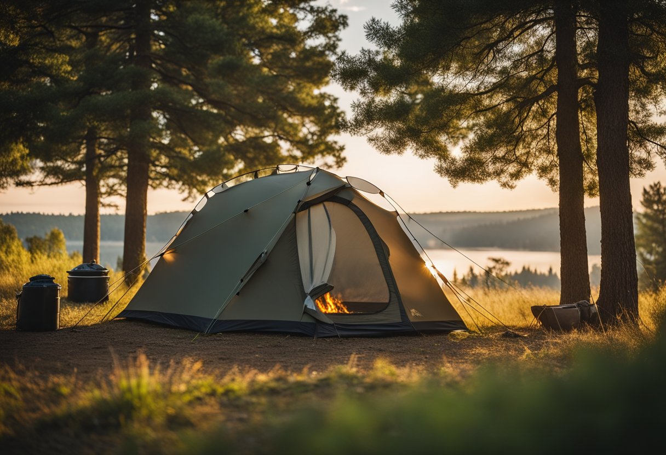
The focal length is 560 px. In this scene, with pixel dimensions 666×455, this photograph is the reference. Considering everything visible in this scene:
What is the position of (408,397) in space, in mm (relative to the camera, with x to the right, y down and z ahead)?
(454, 1021, 3352)

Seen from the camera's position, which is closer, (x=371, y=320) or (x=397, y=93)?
(x=371, y=320)

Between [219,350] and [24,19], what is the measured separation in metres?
10.4

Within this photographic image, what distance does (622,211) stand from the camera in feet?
27.2

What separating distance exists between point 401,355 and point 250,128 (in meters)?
10.1

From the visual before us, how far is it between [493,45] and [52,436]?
8378 mm

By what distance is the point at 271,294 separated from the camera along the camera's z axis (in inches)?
310

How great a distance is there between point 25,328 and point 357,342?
454 centimetres

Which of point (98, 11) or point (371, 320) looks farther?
point (98, 11)

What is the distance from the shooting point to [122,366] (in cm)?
545

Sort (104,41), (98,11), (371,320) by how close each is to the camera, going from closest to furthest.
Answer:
1. (371,320)
2. (98,11)
3. (104,41)

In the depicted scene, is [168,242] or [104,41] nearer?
[168,242]

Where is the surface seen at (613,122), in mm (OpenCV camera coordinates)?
(4137, -1554, 8258)

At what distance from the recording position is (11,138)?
13023 mm

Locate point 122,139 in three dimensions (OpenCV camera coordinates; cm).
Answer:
(-500, -210, 1330)

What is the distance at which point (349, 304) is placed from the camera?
29.6ft

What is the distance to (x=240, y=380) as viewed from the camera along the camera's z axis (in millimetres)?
4133

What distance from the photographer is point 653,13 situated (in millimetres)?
7445

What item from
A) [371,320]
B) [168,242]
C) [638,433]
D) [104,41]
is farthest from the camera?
[104,41]

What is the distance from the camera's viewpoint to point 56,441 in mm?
3049

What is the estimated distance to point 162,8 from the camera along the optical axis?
14.0 metres

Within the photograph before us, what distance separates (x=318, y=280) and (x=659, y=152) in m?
6.02

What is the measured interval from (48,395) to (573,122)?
8339 millimetres
